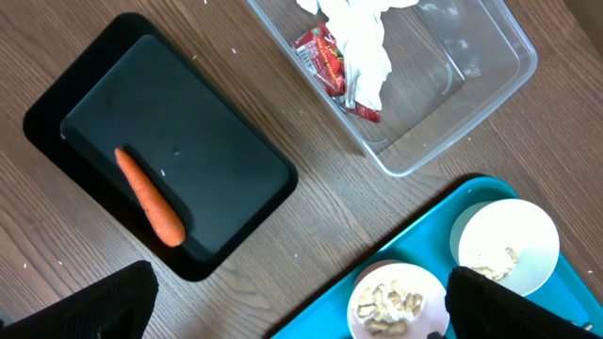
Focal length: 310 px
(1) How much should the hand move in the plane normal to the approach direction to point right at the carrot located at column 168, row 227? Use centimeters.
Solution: left by 16.0 and down by 14.9
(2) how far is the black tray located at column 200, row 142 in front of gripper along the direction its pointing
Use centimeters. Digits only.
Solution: 28.3
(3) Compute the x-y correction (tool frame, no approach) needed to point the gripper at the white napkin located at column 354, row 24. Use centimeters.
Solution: right by 5.9 and up by 6.8
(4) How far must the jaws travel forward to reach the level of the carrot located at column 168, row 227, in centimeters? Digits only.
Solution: 22.6
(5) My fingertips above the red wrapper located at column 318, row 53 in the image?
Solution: no
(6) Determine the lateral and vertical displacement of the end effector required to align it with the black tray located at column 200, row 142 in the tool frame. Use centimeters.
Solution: left by 12.7 and down by 6.3
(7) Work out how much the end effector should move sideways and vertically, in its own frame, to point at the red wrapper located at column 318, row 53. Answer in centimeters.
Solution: right by 1.9 and up by 3.9
